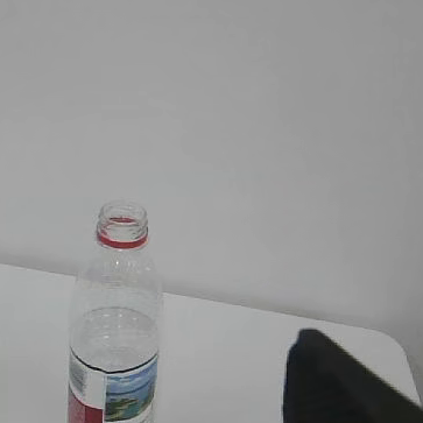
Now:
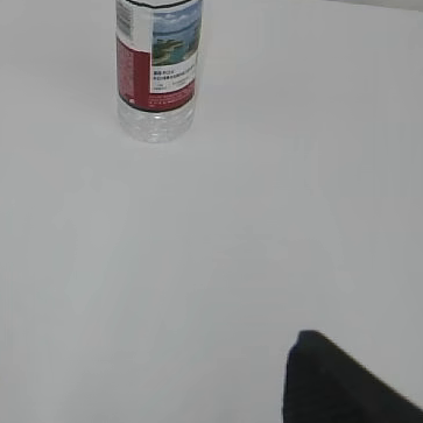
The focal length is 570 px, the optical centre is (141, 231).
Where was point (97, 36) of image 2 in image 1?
[52, 349]
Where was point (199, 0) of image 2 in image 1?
[154, 362]
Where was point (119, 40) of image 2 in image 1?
[71, 390]
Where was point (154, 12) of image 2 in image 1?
[108, 376]
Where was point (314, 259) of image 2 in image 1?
out of view
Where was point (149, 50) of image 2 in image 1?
[102, 407]
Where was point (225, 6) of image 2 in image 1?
[181, 317]
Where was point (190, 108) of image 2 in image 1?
out of view
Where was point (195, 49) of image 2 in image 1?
[150, 401]
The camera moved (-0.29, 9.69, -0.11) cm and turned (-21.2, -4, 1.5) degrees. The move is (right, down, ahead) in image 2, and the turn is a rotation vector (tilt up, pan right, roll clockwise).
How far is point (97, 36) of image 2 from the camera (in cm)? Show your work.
Match in image 1: (52, 349)
Lens distortion: small
Without the rotation = (52, 349) rotated by (21.2, 4, -1.5) degrees = (94, 137)
Parallax in y = 137 - 36 = 101 px
Pixels from centre = 137 - 231 = -94 px
Depth = (focal length × move down - pixels from centre × move ahead) / parallax = (570 × 9.69 - (-94) × (-0.11)) / 101 = (5523.3 - 10.34) / 101 = 5512.96 / 101 = 54.6 cm
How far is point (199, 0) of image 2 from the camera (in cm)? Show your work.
Match in image 1: (154, 362)
Lens distortion: small
Without the rotation = (154, 362) rotated by (21.2, 4, -1.5) degrees = (195, 147)
Parallax in y = 147 - 0 = 147 px
Pixels from centre = 147 - 231 = -84 px
Depth = (focal length × move down - pixels from centre × move ahead) / parallax = (570 × 9.69 - (-84) × (-0.11)) / 147 = (5523.3 - 9.24) / 147 = 5514.06 / 147 = 37.5 cm
